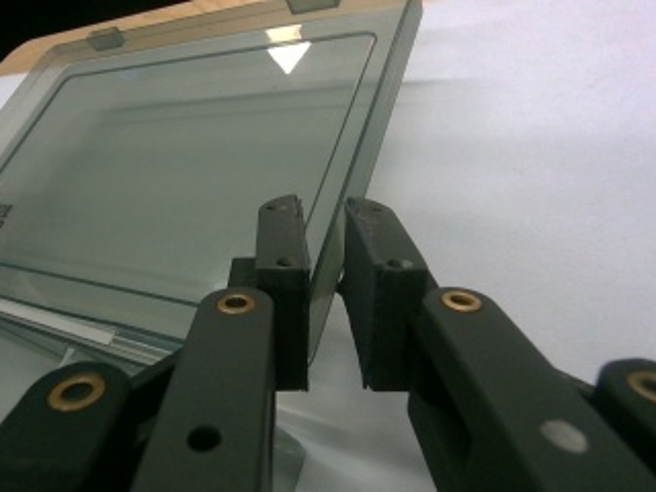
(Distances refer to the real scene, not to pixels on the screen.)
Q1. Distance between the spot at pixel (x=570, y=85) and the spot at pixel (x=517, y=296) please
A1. 8.0 centimetres

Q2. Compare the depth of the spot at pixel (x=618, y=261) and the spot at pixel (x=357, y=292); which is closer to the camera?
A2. the spot at pixel (x=357, y=292)

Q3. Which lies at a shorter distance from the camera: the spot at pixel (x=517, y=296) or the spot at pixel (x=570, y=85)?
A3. the spot at pixel (x=517, y=296)

